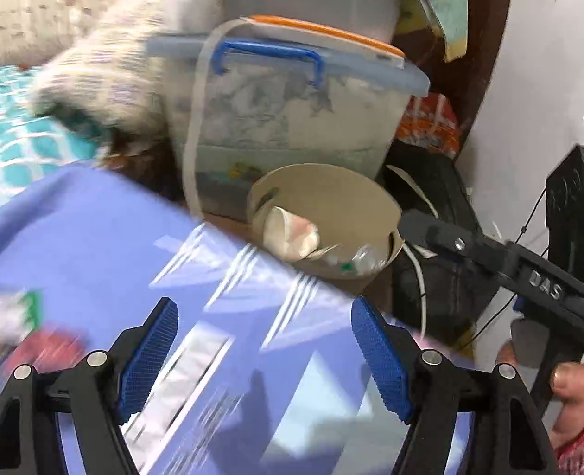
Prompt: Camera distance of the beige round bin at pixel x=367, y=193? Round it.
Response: 43 cm

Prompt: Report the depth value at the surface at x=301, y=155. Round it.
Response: 46 cm

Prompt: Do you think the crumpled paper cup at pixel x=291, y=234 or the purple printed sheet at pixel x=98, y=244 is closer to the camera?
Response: the purple printed sheet

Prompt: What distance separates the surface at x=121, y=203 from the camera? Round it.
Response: 32 cm

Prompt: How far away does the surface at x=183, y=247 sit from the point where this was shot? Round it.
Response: 28 cm

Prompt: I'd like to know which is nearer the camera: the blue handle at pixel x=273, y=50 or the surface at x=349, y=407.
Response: the surface at x=349, y=407

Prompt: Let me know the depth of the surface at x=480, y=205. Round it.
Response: 89 cm

